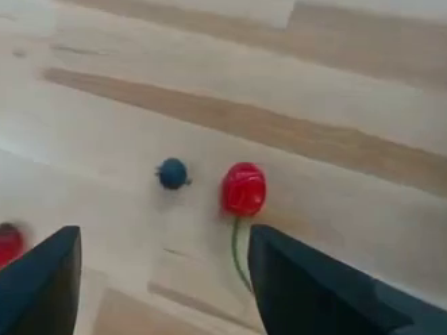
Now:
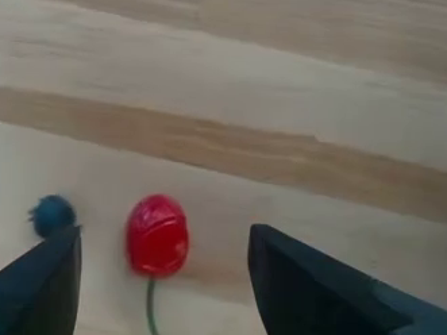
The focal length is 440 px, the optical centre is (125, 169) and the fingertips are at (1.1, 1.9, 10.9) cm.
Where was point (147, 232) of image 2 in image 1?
[236, 183]
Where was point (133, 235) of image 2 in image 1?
[226, 186]
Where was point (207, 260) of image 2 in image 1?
[277, 212]
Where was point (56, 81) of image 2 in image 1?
[183, 83]
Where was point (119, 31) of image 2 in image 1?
[229, 52]
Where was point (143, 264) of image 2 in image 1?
[232, 204]
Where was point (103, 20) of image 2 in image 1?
[219, 45]
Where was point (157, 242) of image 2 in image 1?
[243, 191]
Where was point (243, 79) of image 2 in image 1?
[313, 88]
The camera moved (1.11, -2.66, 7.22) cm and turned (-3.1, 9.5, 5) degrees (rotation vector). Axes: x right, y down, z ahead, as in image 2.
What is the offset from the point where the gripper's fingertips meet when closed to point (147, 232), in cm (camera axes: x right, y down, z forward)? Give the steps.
Same point in image 1: (236, 183)
Lens distortion: small
With the camera's turn undone = (236, 183) rotated by (3.1, -9.5, -5) degrees = (161, 153)
Shift in y = 153 - 232 = -79 px
Pixels from centre = 153 - 169 = -16 px
Depth = (focal length × move down - pixels from centre × move ahead) / shift = (440 × (-2.66) - (-16) × 7.22) / (-79) = (-1170.4 - (-115.52)) / (-79) = -1054.88 / (-79) = 13.4 cm
Right of the camera = (x - centre x) × depth / focal length = (147 - 125) × 13.4 / 440 = 0.7 cm
Down from the camera = (y - centre y) × depth / focal length = (232 - 169) × 13.4 / 440 = 1.9 cm
Offset = (right, down, depth) - fingertips = (0.7, 1.9, 13.4) - (1.1, 1.9, 10.9) = (-0.4, 0.0, 2.5) cm
Would the fingertips close on that exact spot? no
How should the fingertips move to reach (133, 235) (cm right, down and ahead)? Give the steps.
Same point in image 1: (226, 186)
Lens distortion: small
With the camera's turn undone = (226, 186) rotated by (3.1, -9.5, -5) degrees = (151, 157)
Shift in y = 157 - 235 = -78 px
Pixels from centre = 157 - 169 = -12 px
Depth = (focal length × move down - pixels from centre × move ahead) / shift = (440 × (-2.66) - (-12) × 7.22) / (-78) = (-1170.4 - (-86.64)) / (-78) = -1083.76 / (-78) = 13.9 cm
Right of the camera = (x - centre x) × depth / focal length = (133 - 125) × 13.9 / 440 = 0.3 cm
Down from the camera = (y - centre y) × depth / focal length = (235 - 169) × 13.9 / 440 = 2.1 cm
Offset = (right, down, depth) - fingertips = (0.3, 2.1, 13.9) - (1.1, 1.9, 10.9) = (-0.8, 0.2, 3.0) cm
Would the fingertips close on that exact spot? no
